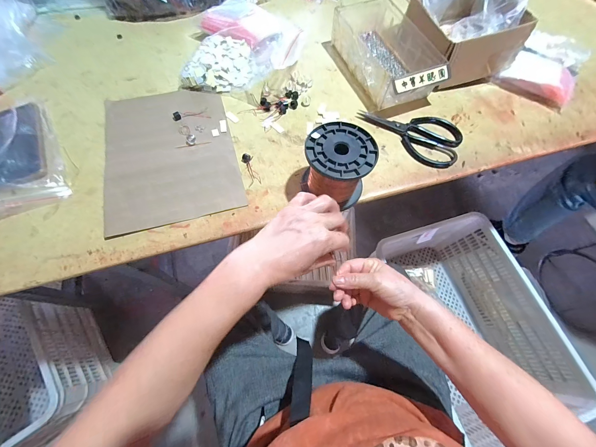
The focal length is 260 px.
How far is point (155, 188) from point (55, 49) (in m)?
0.445

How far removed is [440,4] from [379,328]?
672 millimetres

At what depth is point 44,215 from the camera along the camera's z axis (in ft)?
1.270

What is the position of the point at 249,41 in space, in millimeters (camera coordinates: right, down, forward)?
(-98, -364, 519)

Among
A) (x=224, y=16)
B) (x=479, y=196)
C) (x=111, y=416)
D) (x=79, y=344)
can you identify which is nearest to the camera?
(x=111, y=416)

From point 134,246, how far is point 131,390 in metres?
0.202

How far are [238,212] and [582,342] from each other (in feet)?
5.121

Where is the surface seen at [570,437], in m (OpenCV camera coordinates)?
(0.282, 0.221, 0.269)

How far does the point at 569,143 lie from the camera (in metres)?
0.487

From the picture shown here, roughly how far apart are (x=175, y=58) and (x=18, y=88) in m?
0.294

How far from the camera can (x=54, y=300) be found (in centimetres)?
83.9

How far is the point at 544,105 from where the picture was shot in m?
0.524

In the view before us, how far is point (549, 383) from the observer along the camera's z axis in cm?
84.1

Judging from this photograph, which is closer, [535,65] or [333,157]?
[333,157]

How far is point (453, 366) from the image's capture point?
0.324 metres

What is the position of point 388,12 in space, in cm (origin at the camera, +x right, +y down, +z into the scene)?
(18.9, -44.1, 54.5)

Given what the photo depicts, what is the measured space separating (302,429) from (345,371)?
201 mm

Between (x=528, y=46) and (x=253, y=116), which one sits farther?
(x=528, y=46)

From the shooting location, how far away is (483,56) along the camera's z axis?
488 mm

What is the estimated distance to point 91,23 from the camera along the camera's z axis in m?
0.577

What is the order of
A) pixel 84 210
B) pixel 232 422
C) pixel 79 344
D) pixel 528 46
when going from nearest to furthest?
1. pixel 84 210
2. pixel 232 422
3. pixel 528 46
4. pixel 79 344

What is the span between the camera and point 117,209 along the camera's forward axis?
0.389m

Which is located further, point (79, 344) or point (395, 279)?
point (79, 344)
